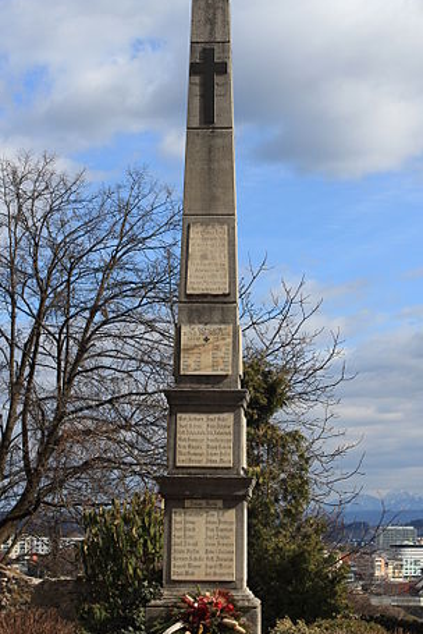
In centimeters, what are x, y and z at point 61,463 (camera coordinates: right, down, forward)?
(-290, 283, 2079)

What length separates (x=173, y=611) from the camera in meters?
12.2

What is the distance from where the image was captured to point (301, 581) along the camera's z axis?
15474 mm

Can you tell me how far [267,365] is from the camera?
1931 centimetres

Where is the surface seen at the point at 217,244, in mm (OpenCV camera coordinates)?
(79, -913, 13527)

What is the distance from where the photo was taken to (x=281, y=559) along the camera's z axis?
1568 centimetres

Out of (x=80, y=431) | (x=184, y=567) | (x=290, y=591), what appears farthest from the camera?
(x=80, y=431)

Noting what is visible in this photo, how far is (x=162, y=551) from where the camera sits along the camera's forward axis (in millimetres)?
13564

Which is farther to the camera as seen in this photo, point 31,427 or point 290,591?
point 31,427

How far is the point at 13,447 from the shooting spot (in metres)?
21.3

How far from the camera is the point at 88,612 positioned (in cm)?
1257

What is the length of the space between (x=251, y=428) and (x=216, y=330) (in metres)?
5.28

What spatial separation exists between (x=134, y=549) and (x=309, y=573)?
3.29m

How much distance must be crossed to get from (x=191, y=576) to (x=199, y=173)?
5.00 meters

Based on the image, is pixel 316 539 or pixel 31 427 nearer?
pixel 316 539

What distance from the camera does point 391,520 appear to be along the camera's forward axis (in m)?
21.4

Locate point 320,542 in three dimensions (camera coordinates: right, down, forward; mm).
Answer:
(1677, 3462, 16566)

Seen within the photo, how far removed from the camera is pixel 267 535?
16.4 m

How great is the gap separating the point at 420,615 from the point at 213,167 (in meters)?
16.4

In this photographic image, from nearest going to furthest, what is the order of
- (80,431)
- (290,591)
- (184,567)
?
(184,567) < (290,591) < (80,431)

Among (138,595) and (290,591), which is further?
(290,591)

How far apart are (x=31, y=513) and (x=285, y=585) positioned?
6962 millimetres

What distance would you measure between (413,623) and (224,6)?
9.34 metres
